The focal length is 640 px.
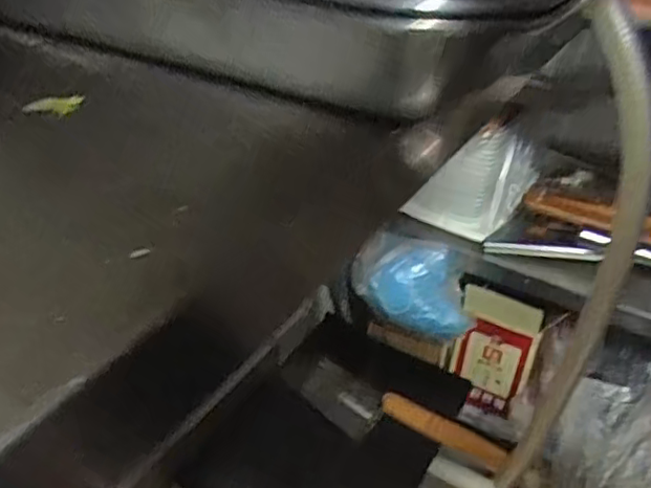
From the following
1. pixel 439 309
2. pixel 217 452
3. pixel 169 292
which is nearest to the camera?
pixel 169 292

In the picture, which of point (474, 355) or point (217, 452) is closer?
point (217, 452)

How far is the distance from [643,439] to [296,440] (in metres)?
0.65

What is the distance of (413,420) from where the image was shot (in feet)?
2.64

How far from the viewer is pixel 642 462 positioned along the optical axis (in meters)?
1.08

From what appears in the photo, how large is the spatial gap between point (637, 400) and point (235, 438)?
721 mm

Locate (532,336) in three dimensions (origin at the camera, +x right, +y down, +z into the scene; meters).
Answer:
(0.369, 0.166, 1.137)

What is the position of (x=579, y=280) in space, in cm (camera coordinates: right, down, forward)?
(41.4, 5.9, 103.8)

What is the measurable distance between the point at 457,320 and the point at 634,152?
54.6 cm

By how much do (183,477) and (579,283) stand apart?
675 millimetres

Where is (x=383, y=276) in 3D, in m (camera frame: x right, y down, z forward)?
(0.093, 0.053, 1.022)

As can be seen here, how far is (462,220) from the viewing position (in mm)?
1128

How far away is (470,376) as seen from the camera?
1.24 m

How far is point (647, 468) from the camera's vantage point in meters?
1.07

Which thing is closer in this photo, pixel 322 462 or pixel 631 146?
pixel 322 462

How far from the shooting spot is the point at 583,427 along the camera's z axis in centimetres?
108.0

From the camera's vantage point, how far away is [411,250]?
3.419 feet

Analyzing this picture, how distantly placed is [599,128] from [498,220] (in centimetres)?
24.5

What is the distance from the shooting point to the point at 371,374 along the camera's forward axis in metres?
0.94

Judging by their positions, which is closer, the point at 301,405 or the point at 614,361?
the point at 301,405

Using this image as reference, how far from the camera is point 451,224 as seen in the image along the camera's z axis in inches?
44.46

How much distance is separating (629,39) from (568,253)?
16.28 inches

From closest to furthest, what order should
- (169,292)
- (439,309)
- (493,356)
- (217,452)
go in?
(169,292) < (217,452) < (439,309) < (493,356)
